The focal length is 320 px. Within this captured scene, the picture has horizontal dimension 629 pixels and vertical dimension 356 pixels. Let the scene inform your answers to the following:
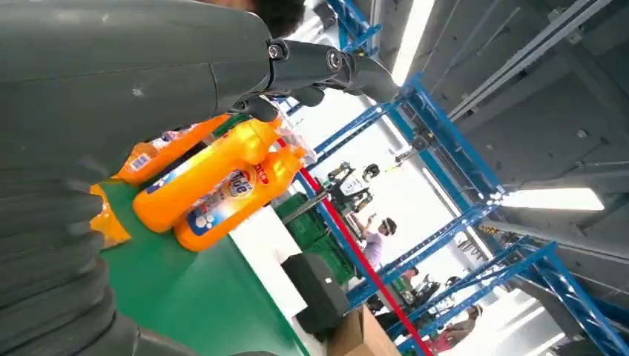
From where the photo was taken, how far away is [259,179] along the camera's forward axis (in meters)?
0.555

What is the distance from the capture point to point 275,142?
0.554 m

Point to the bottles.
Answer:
[215, 178]
